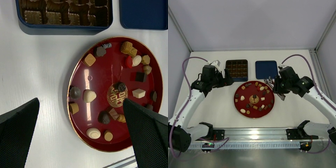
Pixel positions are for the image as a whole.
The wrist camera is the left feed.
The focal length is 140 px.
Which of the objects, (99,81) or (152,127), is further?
(99,81)

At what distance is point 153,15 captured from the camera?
405mm

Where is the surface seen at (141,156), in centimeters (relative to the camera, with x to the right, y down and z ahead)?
(4.4, 5.6, 10.4)

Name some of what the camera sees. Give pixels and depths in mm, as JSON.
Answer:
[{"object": "red plate", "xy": [87, 75], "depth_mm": 335}, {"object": "dark blue tin", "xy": [62, 30], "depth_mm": 270}, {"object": "white table", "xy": [13, 70], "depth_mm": 275}, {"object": "chocolate", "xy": [89, 95], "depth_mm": 326}]

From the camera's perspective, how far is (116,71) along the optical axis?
36.8 cm

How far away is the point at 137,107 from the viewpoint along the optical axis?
4.43 inches

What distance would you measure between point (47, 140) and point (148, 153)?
0.270 metres

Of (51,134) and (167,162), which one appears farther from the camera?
(51,134)

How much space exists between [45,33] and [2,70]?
112 mm

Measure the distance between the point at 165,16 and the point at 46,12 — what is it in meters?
0.376

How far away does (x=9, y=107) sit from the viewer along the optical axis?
277 millimetres

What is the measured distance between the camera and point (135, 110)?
0.376 ft

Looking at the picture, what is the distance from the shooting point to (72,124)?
30.4 cm

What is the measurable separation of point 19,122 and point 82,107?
24.3cm

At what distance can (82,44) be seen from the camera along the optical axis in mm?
327

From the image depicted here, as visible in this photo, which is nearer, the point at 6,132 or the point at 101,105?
the point at 6,132

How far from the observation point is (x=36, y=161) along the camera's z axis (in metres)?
0.309

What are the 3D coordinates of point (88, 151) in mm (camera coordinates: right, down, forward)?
(12, 180, 361)
